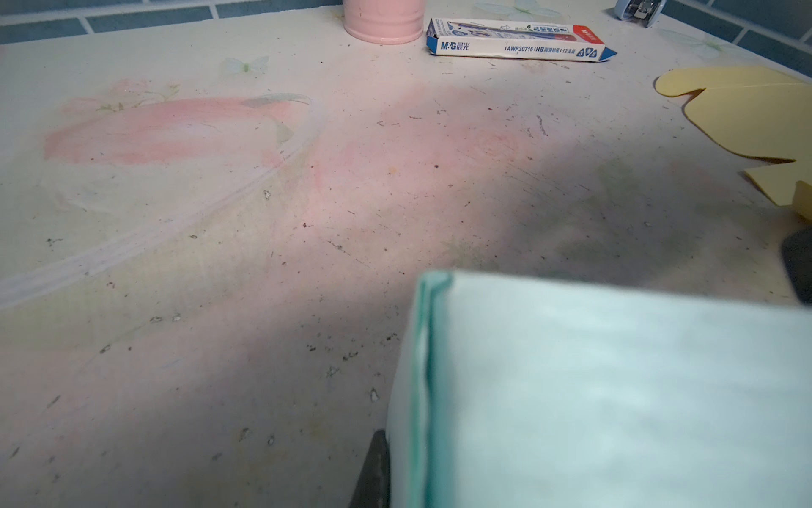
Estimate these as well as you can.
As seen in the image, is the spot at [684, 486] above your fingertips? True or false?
False.
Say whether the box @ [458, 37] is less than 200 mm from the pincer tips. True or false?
False.
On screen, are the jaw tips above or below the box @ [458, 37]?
Below.
